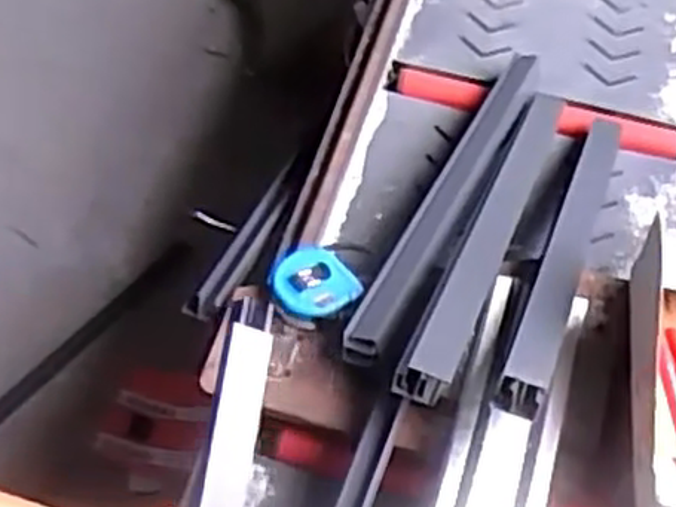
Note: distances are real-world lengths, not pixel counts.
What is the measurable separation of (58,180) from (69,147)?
7.4 centimetres

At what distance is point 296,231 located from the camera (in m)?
0.97

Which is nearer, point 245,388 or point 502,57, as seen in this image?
point 245,388

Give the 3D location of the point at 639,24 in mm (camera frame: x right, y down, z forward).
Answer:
(347, -263, 1168)

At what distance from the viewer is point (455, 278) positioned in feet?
2.90

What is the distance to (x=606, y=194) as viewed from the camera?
1.01 m

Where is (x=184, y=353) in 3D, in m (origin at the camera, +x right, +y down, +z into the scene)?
(-0.253, 0.165, 1.641)

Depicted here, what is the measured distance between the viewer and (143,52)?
6.828 feet

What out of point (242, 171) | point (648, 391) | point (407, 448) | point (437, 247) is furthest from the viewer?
point (242, 171)

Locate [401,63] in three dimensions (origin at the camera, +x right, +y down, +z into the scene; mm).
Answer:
(70, -208, 1102)

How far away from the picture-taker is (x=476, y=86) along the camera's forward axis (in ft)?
3.54

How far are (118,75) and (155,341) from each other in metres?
0.66

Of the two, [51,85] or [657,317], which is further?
[51,85]

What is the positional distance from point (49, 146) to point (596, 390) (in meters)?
1.43

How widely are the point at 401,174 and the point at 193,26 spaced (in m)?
1.24

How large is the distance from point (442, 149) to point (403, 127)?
53 millimetres

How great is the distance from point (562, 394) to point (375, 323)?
155mm

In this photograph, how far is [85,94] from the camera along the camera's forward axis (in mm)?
2025

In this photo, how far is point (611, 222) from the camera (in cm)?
99.4

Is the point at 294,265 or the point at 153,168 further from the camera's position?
the point at 153,168

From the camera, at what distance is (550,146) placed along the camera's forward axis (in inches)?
40.93

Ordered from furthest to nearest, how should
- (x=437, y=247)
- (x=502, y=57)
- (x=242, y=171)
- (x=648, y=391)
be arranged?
(x=242, y=171)
(x=502, y=57)
(x=437, y=247)
(x=648, y=391)

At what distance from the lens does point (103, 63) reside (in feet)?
6.76
